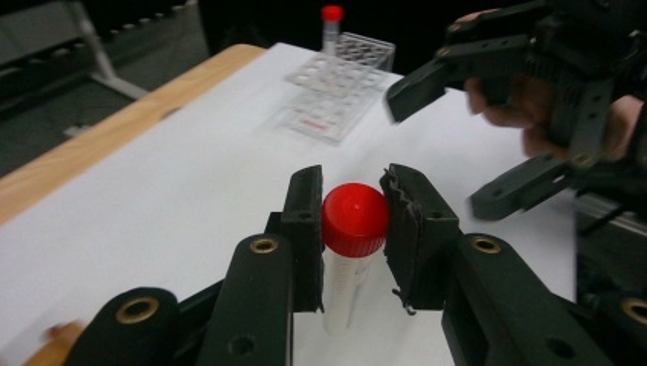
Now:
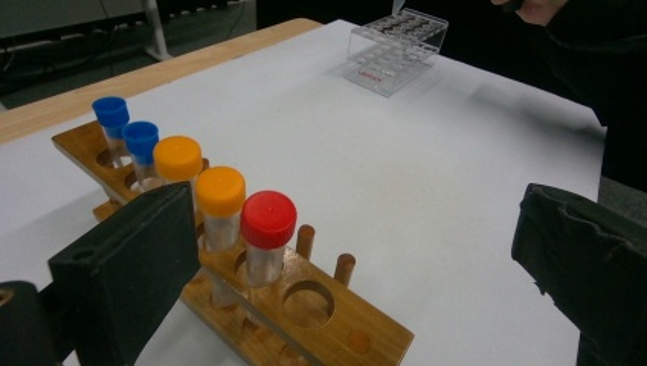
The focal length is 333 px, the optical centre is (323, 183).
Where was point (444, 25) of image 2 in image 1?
[390, 49]
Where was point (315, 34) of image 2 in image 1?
[253, 68]
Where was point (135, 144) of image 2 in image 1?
out of view
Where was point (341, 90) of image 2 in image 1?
[283, 145]
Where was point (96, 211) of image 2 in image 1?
out of view
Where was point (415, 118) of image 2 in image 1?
[368, 169]
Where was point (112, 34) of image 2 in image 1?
[51, 62]
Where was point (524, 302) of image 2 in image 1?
out of view
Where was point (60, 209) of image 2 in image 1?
out of view
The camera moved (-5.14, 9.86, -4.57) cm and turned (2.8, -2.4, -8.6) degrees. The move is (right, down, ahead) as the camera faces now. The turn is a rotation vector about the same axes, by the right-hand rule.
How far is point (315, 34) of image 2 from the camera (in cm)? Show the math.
Match in image 1: (253, 68)
Lens distortion: small
With the camera's turn undone = (253, 68) rotated by (-2.8, 2.4, 8.6) degrees = (285, 79)
Parallax in y = 79 - 34 = 45 px
Pixels from centre = 79 - 183 = -104 px
Depth = (focal length * move down - pixels from centre * move ahead) / parallax = (333 * 9.86 - (-104) * (-4.57)) / 45 = (3283.38 - 475.28) / 45 = 2808.1 / 45 = 62.4 cm
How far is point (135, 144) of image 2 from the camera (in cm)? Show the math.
Match in image 1: out of view, so can't triangulate
Estimated depth: about 16.1 cm
